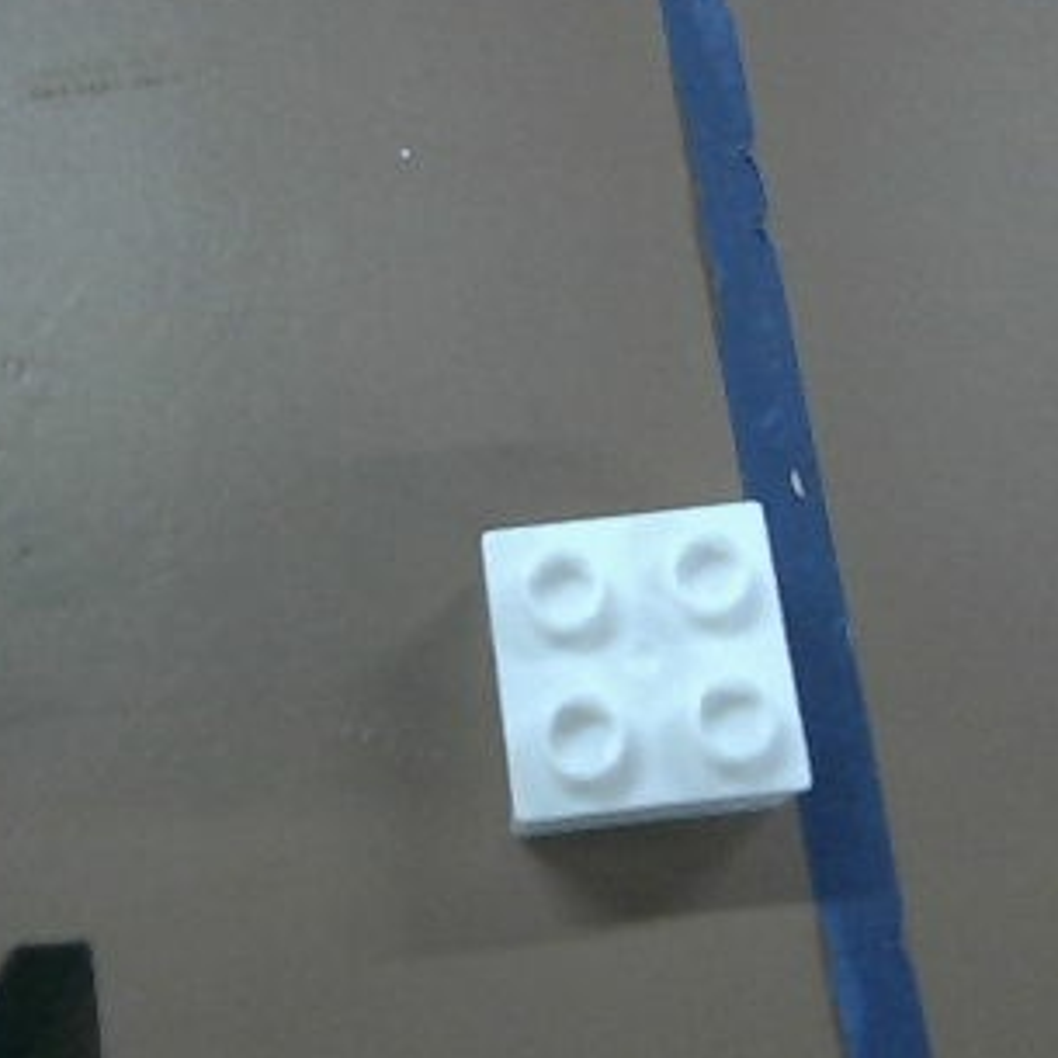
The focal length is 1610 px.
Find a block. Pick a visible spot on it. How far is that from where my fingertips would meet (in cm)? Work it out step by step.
Where the fingertips would meet: pixel (576, 976), depth ≈ 16.0 cm
Block: pixel (646, 698), depth ≈ 17.3 cm
Ahead = object depth - fingertip depth = 17.3 - 16.0 = 1.3 cm
Right of the fingertips ≈ 0.8 cm
Down from the fingertips ≈ -2.5 cm
Straight-line distance = sqrt(ahead^2 + right^2 + down^2) = sqrt(1.3^2 + 0.8^2 + (-2.5)^2) = 2.9 cm
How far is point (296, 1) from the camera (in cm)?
22.5
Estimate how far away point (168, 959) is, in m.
0.183
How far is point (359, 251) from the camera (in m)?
0.213
